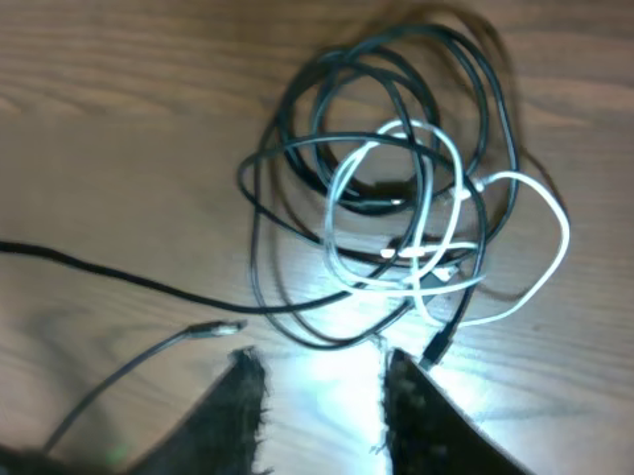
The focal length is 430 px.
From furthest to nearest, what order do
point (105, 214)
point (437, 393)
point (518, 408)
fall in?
point (105, 214)
point (518, 408)
point (437, 393)

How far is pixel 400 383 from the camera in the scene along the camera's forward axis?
84 mm

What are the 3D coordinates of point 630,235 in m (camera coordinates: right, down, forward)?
(0.184, -0.001, 0.251)

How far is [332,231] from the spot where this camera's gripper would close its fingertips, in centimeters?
21.4

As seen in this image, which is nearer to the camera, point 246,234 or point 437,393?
point 437,393

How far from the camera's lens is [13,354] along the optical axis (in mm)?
456

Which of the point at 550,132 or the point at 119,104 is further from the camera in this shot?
the point at 119,104

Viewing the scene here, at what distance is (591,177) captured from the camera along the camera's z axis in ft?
0.825

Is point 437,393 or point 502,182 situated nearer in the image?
point 437,393

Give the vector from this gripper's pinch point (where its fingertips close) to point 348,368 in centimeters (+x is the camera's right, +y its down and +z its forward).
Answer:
(2.5, 6.7, 23.5)

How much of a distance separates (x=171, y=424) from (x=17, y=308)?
20.4 cm

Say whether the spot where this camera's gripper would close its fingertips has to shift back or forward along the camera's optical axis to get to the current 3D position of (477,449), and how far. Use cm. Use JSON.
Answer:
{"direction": "back", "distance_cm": 3.6}

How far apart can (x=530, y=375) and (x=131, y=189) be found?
1.102 ft

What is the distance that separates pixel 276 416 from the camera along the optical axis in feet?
1.185

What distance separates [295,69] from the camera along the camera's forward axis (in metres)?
0.294

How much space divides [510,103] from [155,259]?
0.970 feet

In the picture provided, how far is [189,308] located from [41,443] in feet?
0.931

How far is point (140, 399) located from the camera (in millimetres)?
409

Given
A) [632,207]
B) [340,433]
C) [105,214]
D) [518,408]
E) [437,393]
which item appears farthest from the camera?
[105,214]

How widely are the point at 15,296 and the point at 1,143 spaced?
0.509ft

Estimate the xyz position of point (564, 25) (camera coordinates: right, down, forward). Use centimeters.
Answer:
(14.0, -11.9, 24.0)

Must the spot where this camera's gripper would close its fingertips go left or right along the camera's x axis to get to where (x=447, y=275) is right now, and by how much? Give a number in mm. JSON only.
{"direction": "right", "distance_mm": 88}

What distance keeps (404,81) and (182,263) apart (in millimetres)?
225

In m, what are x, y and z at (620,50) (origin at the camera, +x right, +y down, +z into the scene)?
(0.167, -0.103, 0.234)

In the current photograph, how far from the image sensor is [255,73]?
11.95 inches

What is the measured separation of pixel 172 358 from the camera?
385mm

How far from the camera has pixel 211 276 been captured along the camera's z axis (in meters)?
0.352
